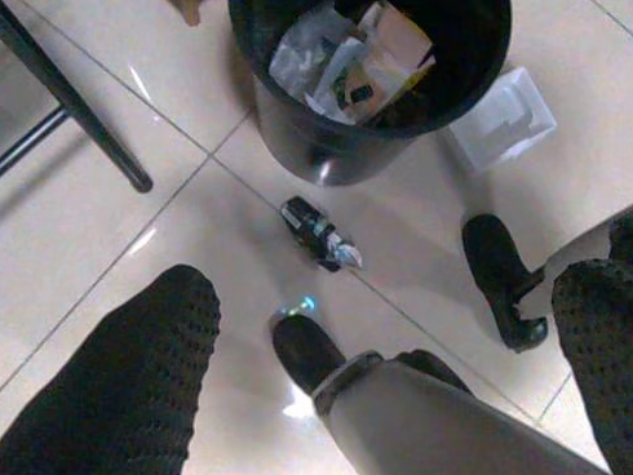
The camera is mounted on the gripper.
Query: Depth estimate for the spot at (323,87), please.
Result: 576 mm.
Query: I want to know how far the spot at (597,408) is from the camera.
Result: 86 mm.
Query: Find which of the spot at (448,239) and the spot at (261,69) lies farther from the camera.
Result: The spot at (448,239).
Query: In terms of distance from the camera, does the spot at (291,186) exceed the spot at (619,253)?
Result: Yes.
